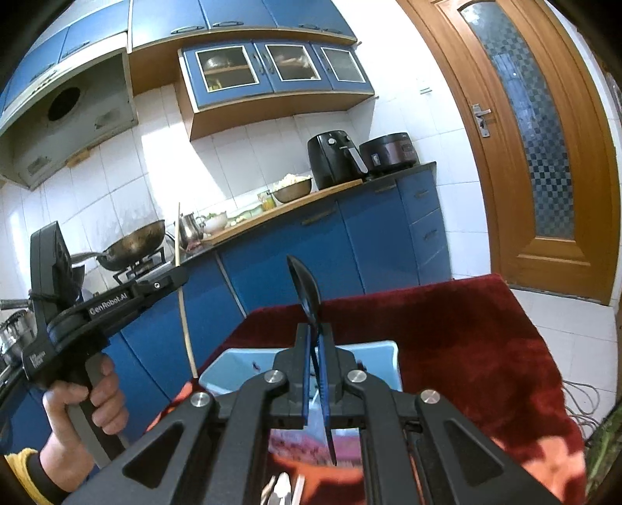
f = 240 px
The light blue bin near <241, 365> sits 253 mm from the camera.
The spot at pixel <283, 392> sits 74 mm from the camera.
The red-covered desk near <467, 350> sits 238 mm from the camera.
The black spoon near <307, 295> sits 121 mm from the camera.
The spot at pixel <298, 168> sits 1293 mm from the camera.
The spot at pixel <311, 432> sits 157 mm from the camera.
